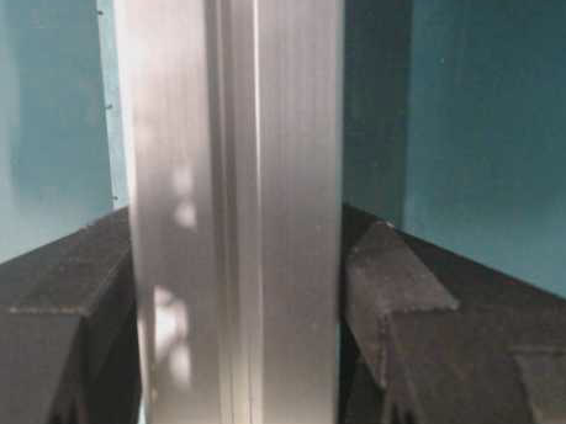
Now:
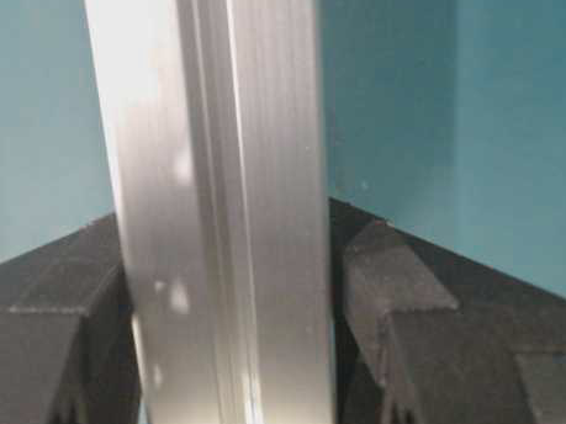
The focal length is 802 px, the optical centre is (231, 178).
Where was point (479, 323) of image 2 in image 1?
on the gripper
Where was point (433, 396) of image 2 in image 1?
on the gripper
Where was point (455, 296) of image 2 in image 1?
on the gripper
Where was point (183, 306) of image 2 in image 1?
moved
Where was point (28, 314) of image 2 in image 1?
on the gripper
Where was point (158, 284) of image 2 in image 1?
moved
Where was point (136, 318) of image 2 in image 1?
moved
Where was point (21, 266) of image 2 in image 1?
on the gripper
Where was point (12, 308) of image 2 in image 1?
on the gripper
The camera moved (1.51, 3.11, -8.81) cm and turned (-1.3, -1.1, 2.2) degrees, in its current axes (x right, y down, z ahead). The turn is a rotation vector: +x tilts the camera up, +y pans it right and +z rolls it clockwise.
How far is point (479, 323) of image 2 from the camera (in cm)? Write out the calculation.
In image 1: it moves with the camera, so can't triangulate
Estimated depth ≈ 8.7 cm
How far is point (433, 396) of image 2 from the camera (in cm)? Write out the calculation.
In image 1: it moves with the camera, so can't triangulate
Estimated depth ≈ 8.0 cm
